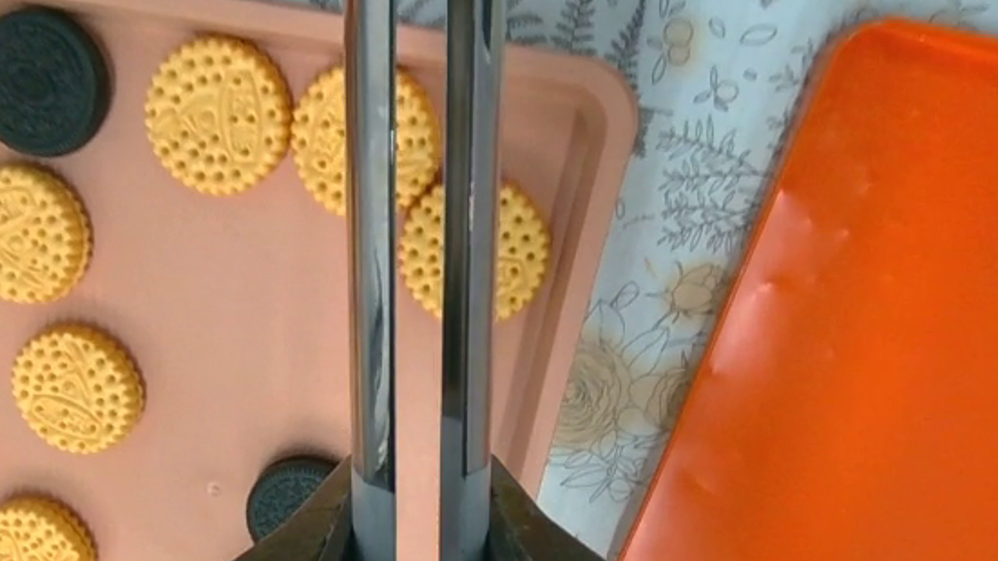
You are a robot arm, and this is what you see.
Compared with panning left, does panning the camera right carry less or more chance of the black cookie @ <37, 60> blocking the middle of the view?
less
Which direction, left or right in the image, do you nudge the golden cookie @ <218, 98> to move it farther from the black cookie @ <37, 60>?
right
